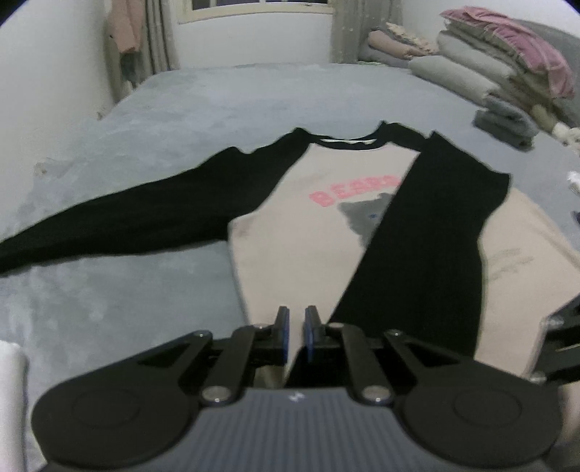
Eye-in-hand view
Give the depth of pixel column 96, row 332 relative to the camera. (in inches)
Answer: It's about 6 in away.
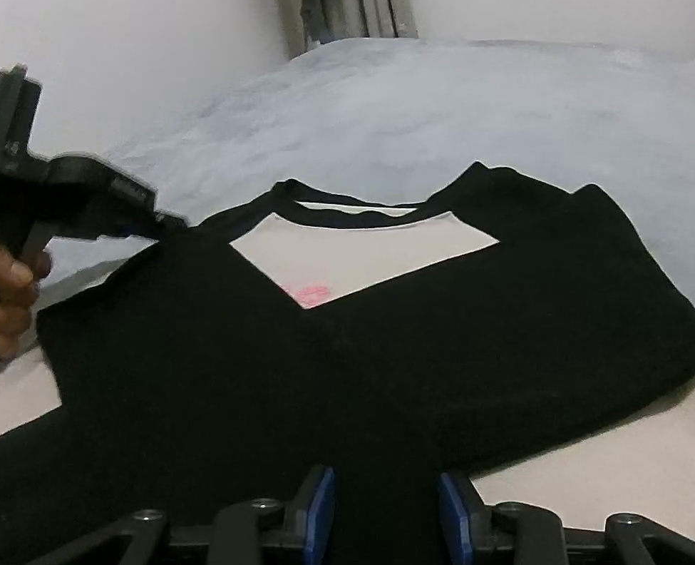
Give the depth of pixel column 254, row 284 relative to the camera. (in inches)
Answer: It's about 11 in away.
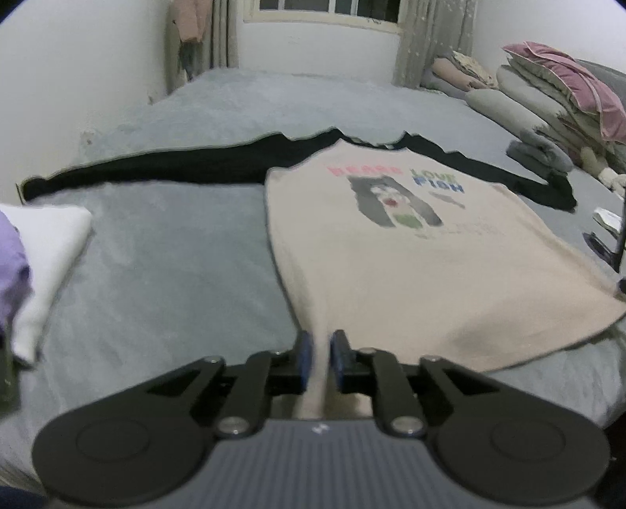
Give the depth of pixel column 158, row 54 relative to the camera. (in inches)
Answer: It's about 65 in away.
